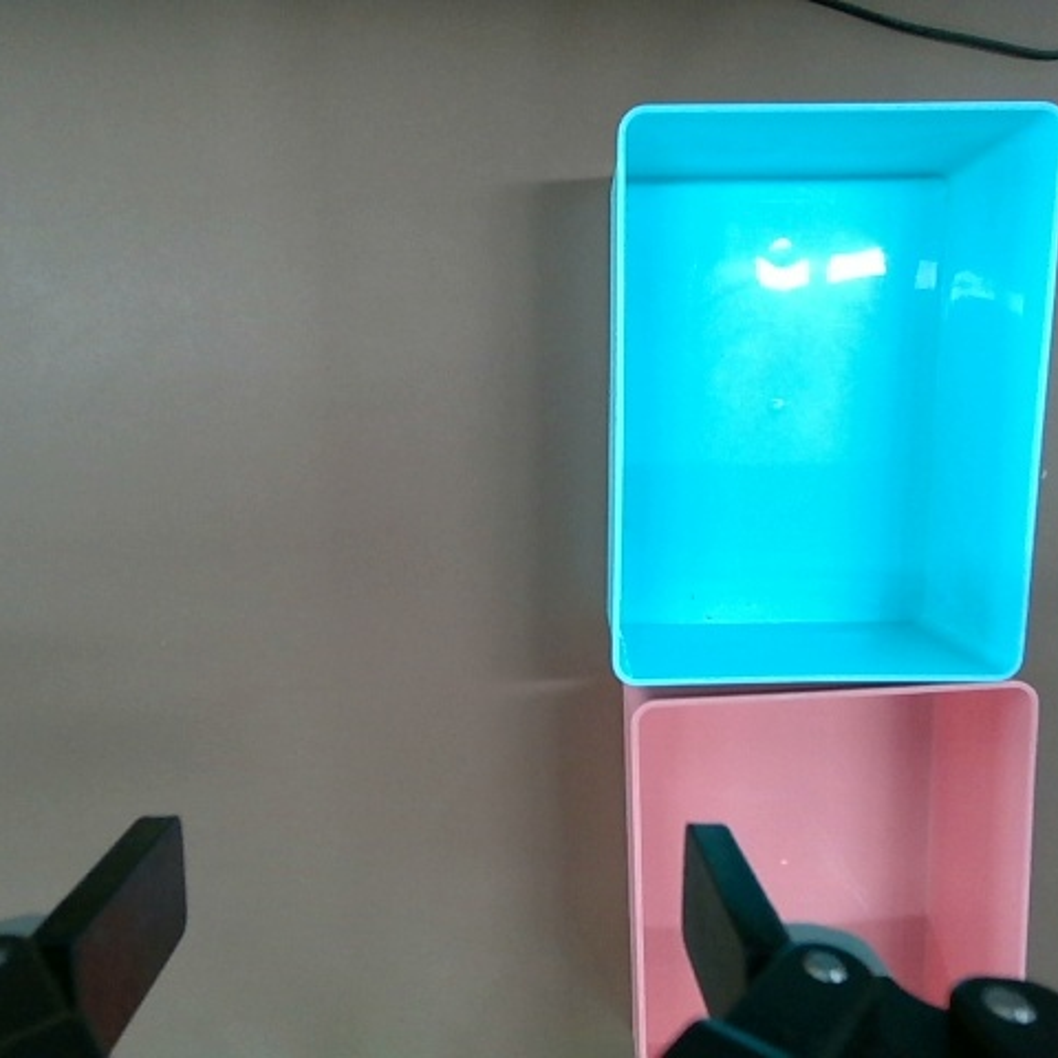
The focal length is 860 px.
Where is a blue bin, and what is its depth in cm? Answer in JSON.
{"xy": [832, 298], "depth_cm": 56.3}
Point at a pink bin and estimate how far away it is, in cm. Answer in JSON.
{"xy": [876, 805], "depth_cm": 61.1}
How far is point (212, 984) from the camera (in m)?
0.64
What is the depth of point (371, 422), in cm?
57.5
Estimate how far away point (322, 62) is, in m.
0.54
